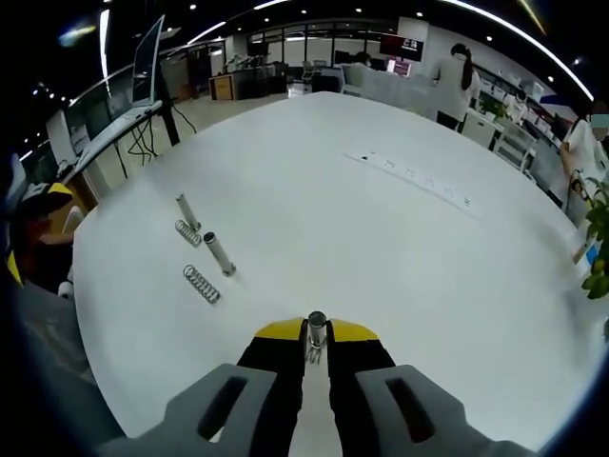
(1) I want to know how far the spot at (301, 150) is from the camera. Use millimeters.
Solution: roughly 381 millimetres
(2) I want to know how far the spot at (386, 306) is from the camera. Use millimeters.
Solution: roughly 183 millimetres
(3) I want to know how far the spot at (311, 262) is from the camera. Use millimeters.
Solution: roughly 216 millimetres
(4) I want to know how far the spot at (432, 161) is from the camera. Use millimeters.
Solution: roughly 389 millimetres
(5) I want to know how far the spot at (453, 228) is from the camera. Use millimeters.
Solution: roughly 252 millimetres
